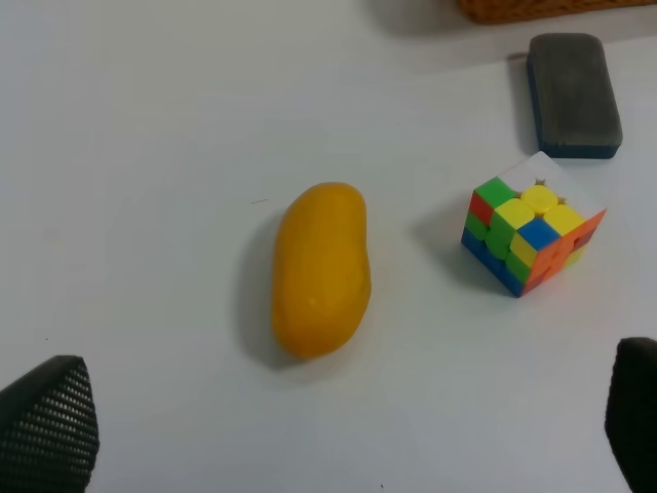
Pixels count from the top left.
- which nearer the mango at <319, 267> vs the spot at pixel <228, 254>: mango at <319, 267>
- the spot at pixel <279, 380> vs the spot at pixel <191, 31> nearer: spot at pixel <279, 380>
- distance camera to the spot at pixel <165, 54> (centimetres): 46.9
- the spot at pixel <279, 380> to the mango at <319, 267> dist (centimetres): 6.4
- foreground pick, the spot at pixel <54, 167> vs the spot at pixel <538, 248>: spot at pixel <538, 248>
